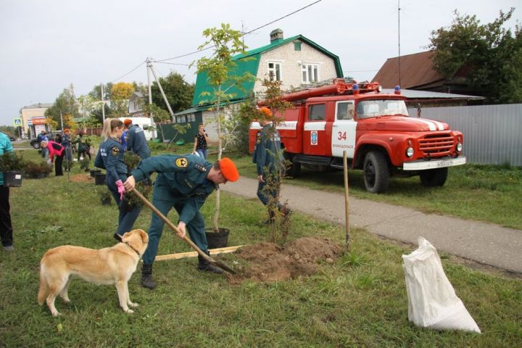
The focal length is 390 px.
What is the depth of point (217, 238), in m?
5.480
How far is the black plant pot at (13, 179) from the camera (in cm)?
522.7
